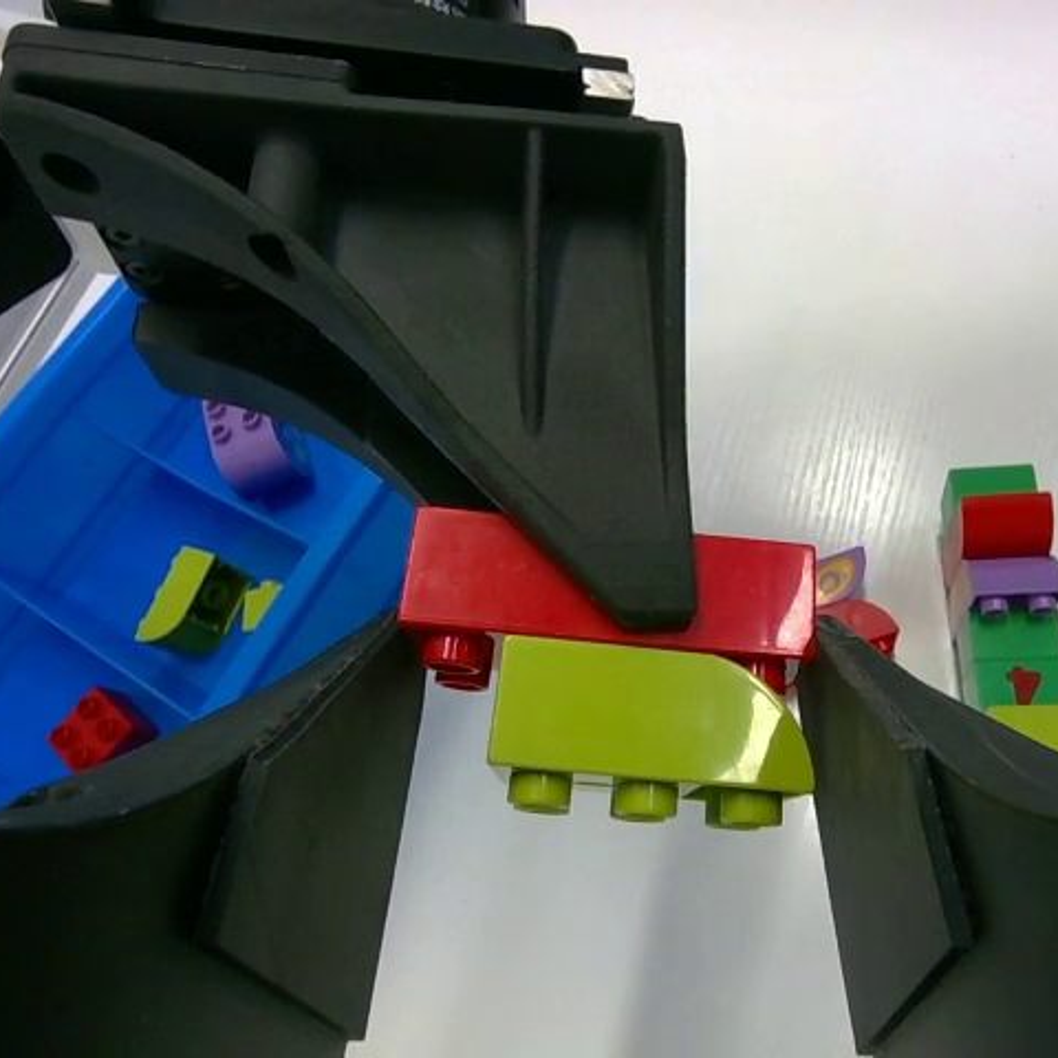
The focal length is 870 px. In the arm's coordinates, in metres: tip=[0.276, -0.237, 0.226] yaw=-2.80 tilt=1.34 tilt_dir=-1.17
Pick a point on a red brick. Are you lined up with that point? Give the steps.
Red brick: at (481, 578)
Going straight down, the gripper lands at: (612, 637)
Error right in the image: about -0.012 m
Error up in the image: about 0.001 m
Image right, in the arm's axes = (cos(yaw), sin(yaw)) = (cos(-2.80), sin(-2.80)) = (-0.942, -0.335)
Image up, in the arm's axes = (-sin(yaw), cos(yaw)) = (0.335, -0.942)
Move = error right * image right + error up * image up = -0.012 * (-0.942, -0.335) + 0.001 * (0.335, -0.942) = (0.012, 0.003) m
New position = tip + move = (0.276, -0.237) + (0.012, 0.003) = (0.288, -0.234) m
Length of the move = sqrt(0.012^2 + 0.003^2) = 0.012 m
Lined up (within 0.02 m)? 0.012 < 0.02, so yes
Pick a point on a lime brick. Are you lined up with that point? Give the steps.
Lime brick: at (644, 735)
Going straight down, the gripper lands at: (612, 637)
Error right in the image: about 0.010 m
Error up in the image: about -0.022 m
Image right, in the arm's axes = (cos(yaw), sin(yaw)) = (cos(-2.80), sin(-2.80)) = (-0.942, -0.335)
Image up, in the arm's axes = (-sin(yaw), cos(yaw)) = (0.335, -0.942)
Move = error right * image right + error up * image up = 0.010 * (-0.942, -0.335) + (-0.022) * (0.335, -0.942) = (-0.017, 0.017) m
New position = tip + move = (0.276, -0.237) + (-0.017, 0.017) = (0.259, -0.220) m
Length of the move = sqrt((-0.017)^2 + 0.017^2) = 0.024 m
Lined up (within 0.02 m)? 0.024 >= 0.02, so no
